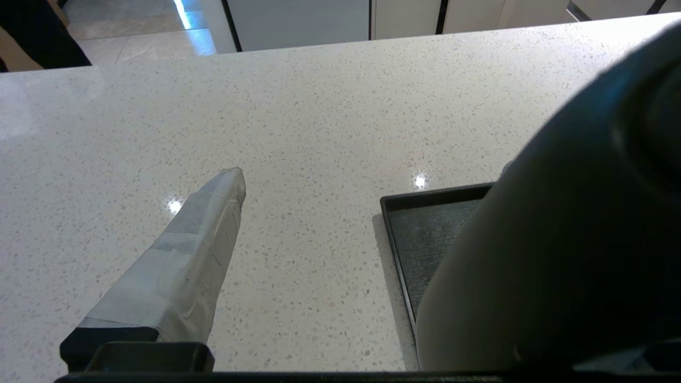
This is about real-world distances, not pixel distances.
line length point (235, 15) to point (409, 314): 71 in
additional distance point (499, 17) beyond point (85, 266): 62 in
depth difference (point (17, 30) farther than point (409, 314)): 34 in
